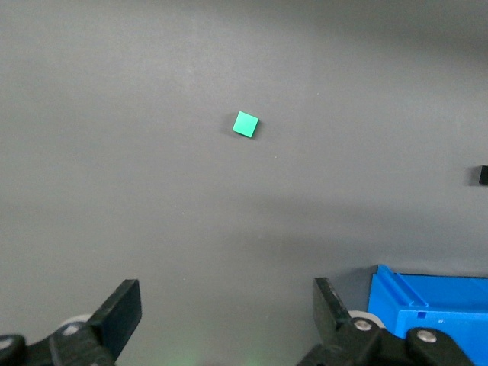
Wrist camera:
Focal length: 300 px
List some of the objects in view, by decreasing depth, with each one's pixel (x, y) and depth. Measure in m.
green cube: [245, 124], 0.522 m
blue plastic bin: [457, 307], 0.475 m

